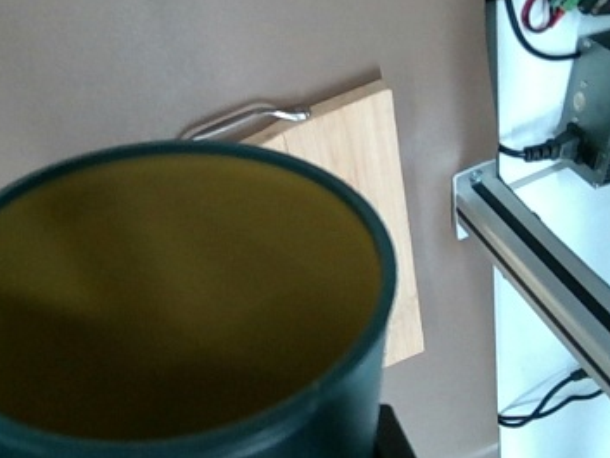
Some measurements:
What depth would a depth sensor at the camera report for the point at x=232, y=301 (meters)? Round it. 0.15 m from the camera.
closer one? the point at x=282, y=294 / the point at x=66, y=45 The point at x=282, y=294 is the nearer one.
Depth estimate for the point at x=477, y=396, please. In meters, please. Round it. It's 0.84 m away.
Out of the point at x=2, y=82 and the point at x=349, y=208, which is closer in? It looks like the point at x=349, y=208 is nearer.
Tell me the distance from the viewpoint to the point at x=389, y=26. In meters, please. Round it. Approximately 0.47 m.
